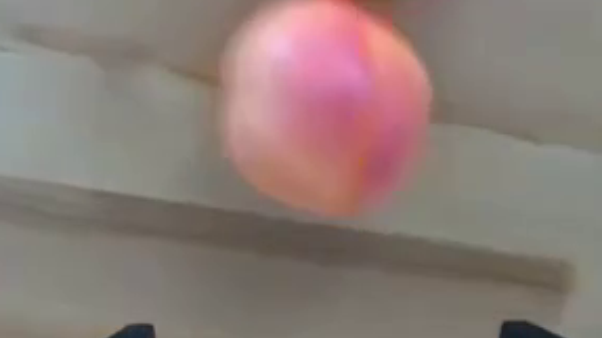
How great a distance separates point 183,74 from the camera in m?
0.192

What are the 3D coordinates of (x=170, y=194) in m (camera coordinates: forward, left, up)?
(0.200, 0.039, -0.008)

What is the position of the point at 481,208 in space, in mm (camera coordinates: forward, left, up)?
(210, -55, -13)

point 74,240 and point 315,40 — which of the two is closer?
point 315,40

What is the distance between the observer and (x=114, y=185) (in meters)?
0.198

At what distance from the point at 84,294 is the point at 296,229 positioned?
0.069 m

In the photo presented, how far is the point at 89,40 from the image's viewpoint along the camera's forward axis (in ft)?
0.616

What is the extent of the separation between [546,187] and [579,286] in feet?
0.118

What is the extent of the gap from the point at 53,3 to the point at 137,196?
2.27 inches

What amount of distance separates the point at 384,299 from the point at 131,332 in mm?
128

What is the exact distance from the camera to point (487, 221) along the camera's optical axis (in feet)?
0.692

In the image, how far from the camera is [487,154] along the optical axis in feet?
0.675

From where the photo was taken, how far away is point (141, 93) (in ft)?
0.632

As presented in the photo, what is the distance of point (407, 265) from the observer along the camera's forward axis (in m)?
0.212

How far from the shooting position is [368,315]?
0.704 feet

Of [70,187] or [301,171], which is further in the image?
[70,187]

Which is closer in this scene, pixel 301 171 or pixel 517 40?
pixel 301 171

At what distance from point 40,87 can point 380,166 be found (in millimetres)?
99

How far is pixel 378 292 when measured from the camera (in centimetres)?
21.3

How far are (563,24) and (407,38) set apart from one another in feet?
0.143

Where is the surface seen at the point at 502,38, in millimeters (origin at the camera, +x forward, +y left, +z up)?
(198, -56, 36)
